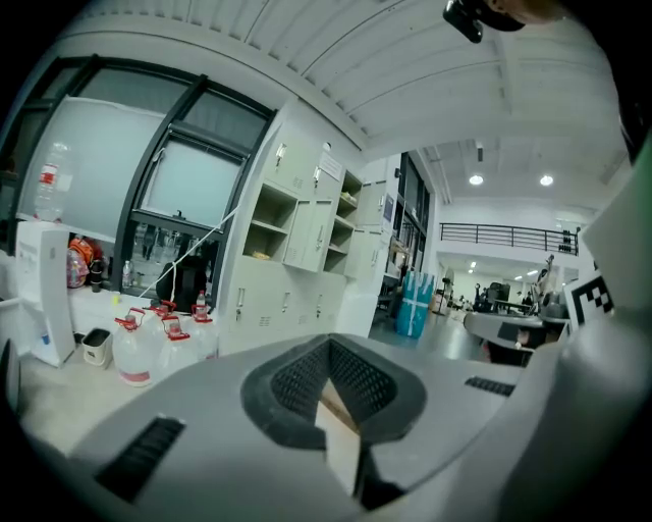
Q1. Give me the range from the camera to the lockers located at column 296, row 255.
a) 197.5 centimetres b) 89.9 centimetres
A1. b

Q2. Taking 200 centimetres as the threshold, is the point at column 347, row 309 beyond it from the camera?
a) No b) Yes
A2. a

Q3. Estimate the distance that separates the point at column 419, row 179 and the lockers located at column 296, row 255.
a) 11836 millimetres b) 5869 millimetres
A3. b

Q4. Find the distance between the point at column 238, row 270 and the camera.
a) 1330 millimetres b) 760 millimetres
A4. b

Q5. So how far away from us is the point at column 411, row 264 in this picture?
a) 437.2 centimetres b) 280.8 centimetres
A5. a

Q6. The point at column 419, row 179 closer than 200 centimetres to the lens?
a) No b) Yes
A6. a

